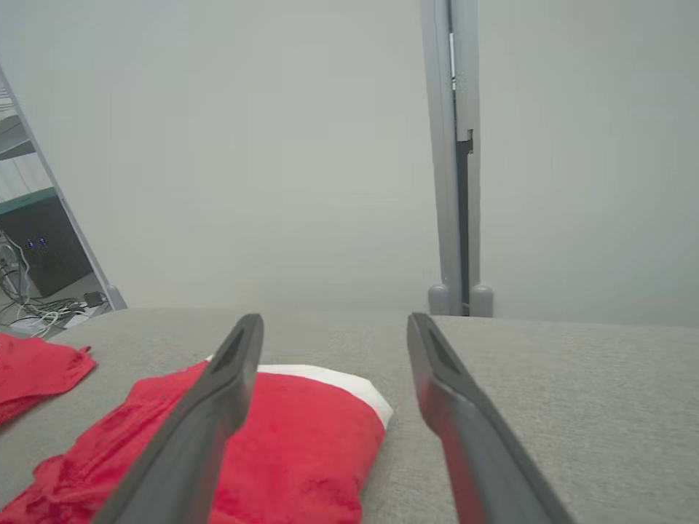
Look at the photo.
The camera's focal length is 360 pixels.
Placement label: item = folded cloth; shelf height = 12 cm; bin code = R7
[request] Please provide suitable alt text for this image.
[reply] Gripper fingers are positioned above red and white fabric on a grey surface in front of pale panels.
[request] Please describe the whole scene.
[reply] Two dark grey gripper fingers reach into view from the bottom of the image, above a grey textured surface. A red cloth item with a white edge lies beneath them, and more red fabric is visible at the left edge. Pale panels with grey frames stand in the background, and a dark box-like object and tangled cables can be seen on the left.
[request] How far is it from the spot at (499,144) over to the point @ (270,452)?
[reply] 53.0 cm
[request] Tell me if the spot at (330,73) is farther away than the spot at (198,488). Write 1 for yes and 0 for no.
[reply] 1
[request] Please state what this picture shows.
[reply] The picture shows two gripper fingers extending over a grey surface on which red fabric lies, with pale panels standing behind it.
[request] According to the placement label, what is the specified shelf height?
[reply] The specified shelf height is 12 cm.
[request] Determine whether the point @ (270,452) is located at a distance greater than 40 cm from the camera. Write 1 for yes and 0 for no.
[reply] 0
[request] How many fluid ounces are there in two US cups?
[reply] There are 16 US fluid ounces in two US cups.
